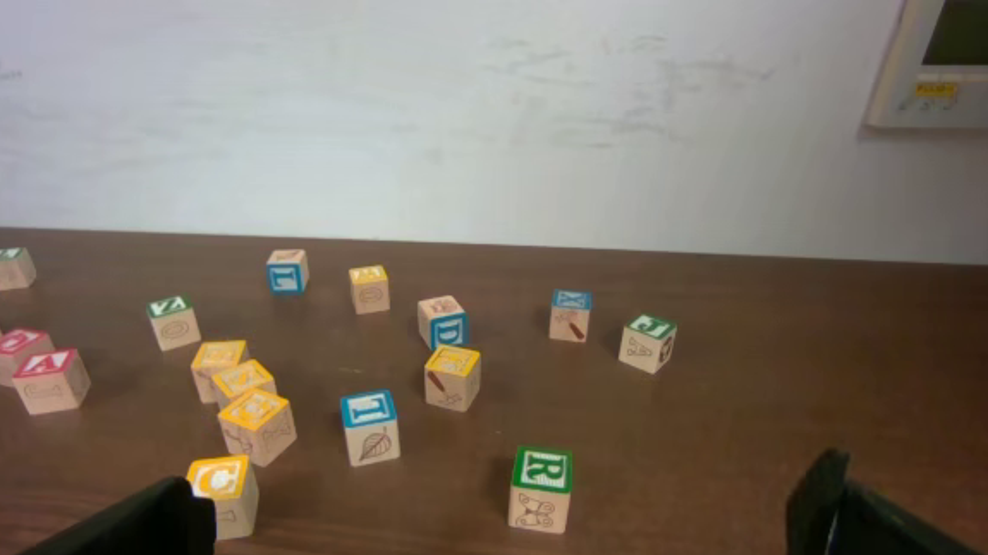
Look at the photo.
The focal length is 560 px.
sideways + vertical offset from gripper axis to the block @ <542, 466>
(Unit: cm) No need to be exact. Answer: right: 4; down: 13
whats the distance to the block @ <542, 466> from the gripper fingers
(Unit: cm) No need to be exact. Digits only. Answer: 21
